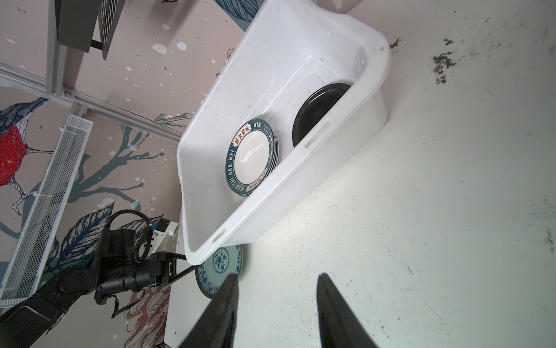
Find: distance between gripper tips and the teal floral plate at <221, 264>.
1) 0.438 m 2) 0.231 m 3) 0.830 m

1)

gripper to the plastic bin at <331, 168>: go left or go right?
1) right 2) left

1)

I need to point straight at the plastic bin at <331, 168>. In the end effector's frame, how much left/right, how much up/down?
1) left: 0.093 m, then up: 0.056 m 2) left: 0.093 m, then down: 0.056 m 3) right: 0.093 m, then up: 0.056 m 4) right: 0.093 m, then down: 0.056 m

4)

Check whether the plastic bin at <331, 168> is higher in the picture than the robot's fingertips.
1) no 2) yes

2)

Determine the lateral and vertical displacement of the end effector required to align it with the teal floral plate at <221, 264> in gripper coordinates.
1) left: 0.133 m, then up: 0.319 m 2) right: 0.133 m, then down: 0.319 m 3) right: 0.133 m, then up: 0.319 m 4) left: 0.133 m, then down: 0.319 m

4)

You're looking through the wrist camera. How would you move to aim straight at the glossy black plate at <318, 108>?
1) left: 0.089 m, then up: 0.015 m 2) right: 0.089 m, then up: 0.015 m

2)

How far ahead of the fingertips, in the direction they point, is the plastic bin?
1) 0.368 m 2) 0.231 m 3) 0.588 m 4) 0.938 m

2)

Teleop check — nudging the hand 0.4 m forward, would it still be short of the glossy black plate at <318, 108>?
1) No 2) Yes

1)

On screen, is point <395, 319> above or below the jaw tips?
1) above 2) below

2)

